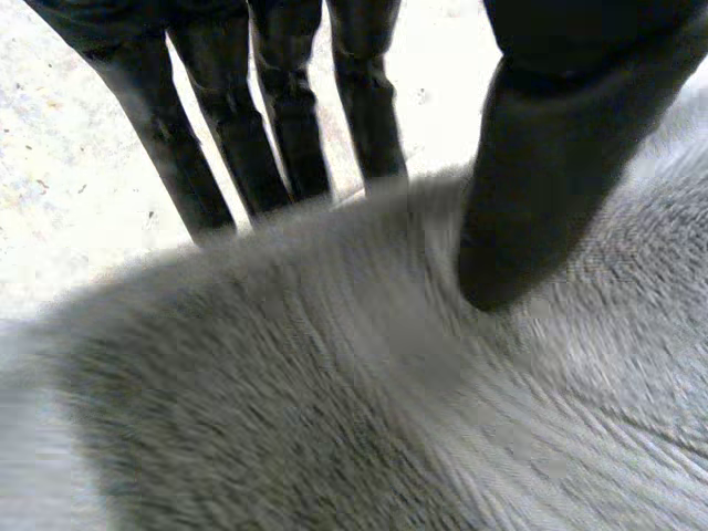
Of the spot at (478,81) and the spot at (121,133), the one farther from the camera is the spot at (478,81).
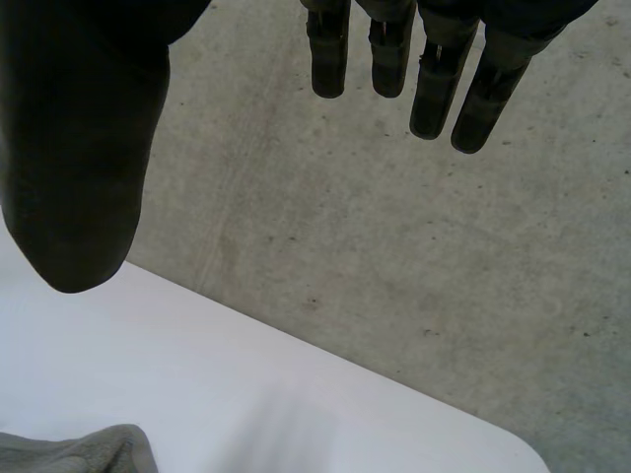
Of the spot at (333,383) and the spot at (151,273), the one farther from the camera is the spot at (151,273).
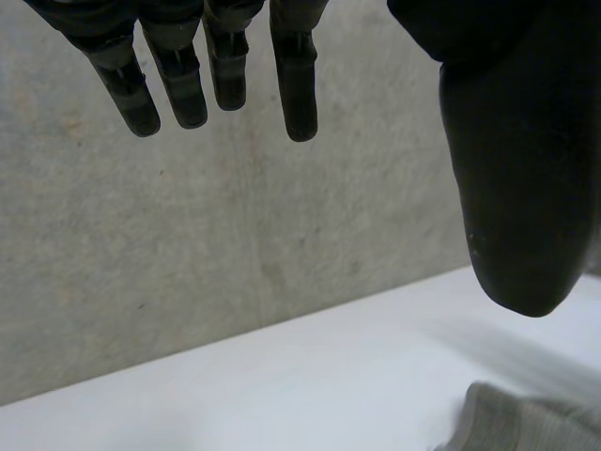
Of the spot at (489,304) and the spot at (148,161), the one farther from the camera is the spot at (489,304).
